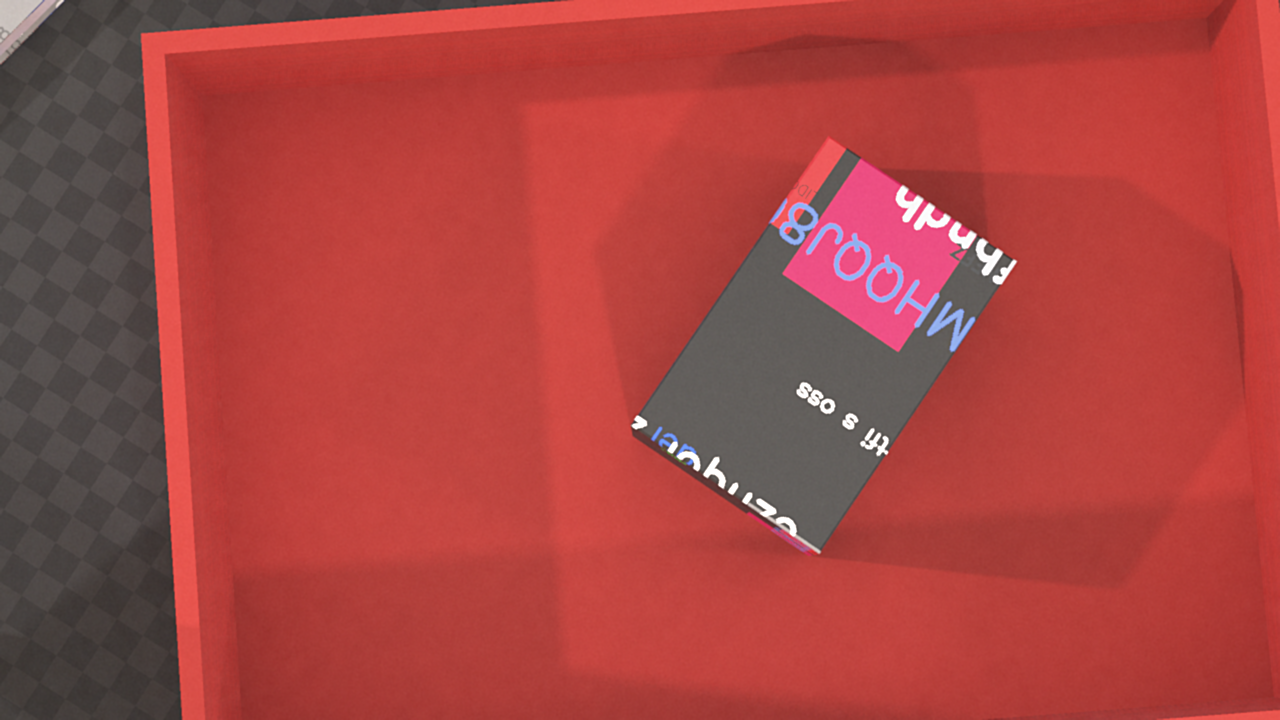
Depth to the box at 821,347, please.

around 84.2 cm

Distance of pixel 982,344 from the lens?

around 90.4 cm

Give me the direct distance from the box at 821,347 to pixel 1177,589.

around 16.5 cm

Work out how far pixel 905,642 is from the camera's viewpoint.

around 89.4 cm

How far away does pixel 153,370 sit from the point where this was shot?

around 90.8 cm

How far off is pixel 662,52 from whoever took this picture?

around 90.1 cm

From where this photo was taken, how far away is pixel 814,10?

around 85.3 cm

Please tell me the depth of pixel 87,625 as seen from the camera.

around 90.0 cm

